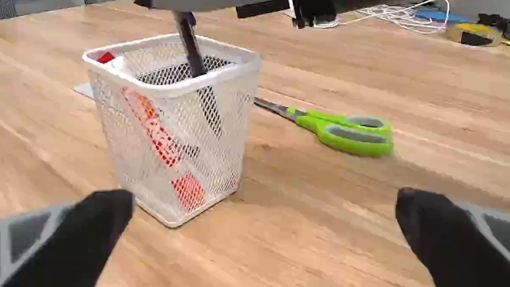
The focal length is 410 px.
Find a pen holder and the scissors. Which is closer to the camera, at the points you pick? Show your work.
Pen holder: pixel (175, 128), depth ≈ 24.3 cm
Scissors: pixel (352, 133), depth ≈ 40.0 cm
Depths: 24.3 < 40.0
Closer to the camera: pen holder
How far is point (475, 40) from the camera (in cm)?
80.1
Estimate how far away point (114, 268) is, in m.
0.243
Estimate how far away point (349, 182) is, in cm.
34.2
